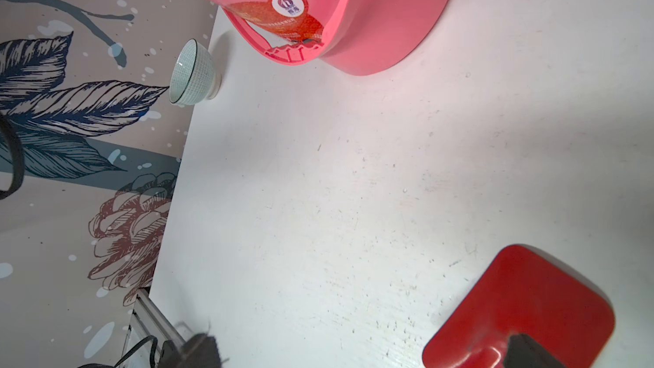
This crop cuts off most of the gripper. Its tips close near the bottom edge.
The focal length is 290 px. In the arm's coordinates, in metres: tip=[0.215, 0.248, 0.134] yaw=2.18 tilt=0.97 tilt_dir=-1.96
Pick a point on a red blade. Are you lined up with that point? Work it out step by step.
Red blade: pixel (518, 321)
Going straight down, the gripper lands at: (475, 317)
Gap right in the picture ≈ 0.022 m
Gap up in the picture ≈ 0.000 m
Picture right, in the arm's axes = (cos(yaw), sin(yaw)) = (cos(2.18), sin(2.18)) = (-0.572, 0.820)
Picture up, in the arm's axes = (-sin(yaw), cos(yaw)) = (-0.820, -0.572)
Move = gap right · picture right + gap up · picture up = 0.022 · (-0.572, 0.820) + 0.000 · (-0.820, -0.572) = (-0.013, 0.018) m
Goal = tip + move = (0.215, 0.248) + (-0.013, 0.018) = (0.202, 0.266) m
Distance to move = √((-0.013)² + 0.018²) = 0.022 m
Lined up (within 0.02 m)? 0.022 ≥ 0.02, so no
